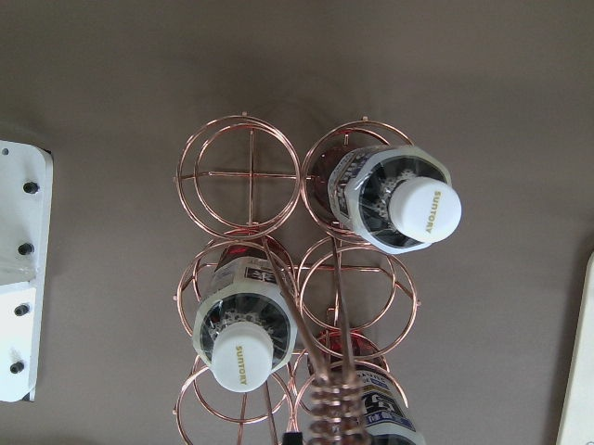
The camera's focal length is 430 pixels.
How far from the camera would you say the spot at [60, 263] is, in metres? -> 0.423
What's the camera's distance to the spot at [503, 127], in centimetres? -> 41.0
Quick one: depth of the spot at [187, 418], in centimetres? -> 44.2
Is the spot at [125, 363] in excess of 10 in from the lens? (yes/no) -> yes
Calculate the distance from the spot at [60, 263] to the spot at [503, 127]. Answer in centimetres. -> 44.7
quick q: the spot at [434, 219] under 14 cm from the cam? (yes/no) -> no
